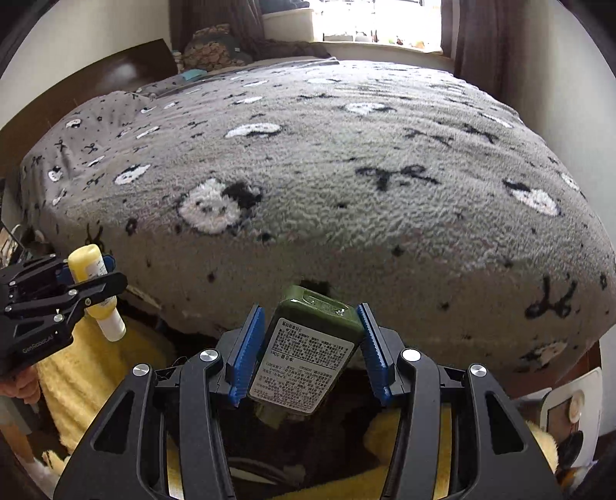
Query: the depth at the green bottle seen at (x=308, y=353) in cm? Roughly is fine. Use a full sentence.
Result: Relative to the camera, the green bottle seen at (x=308, y=353) sits at a depth of 10cm.
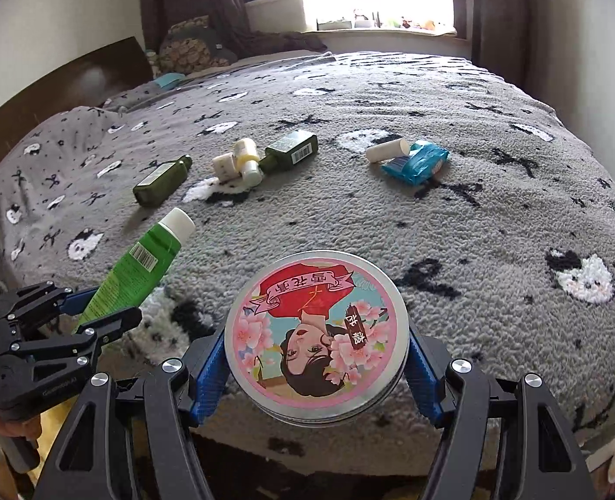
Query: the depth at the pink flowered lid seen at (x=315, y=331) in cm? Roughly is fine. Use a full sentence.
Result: Relative to the camera, the pink flowered lid seen at (x=315, y=331) sits at a depth of 9cm.
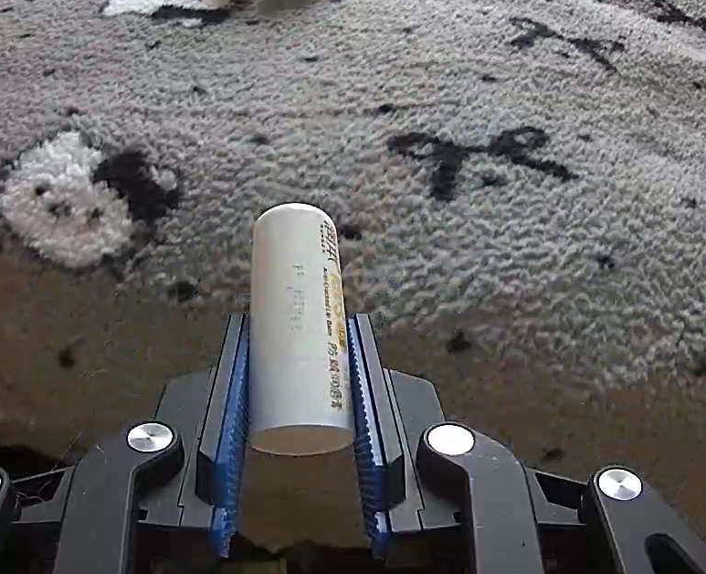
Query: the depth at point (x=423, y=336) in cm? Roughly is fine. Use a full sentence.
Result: Relative to the camera, point (x=423, y=336) sits at a depth of 21cm.
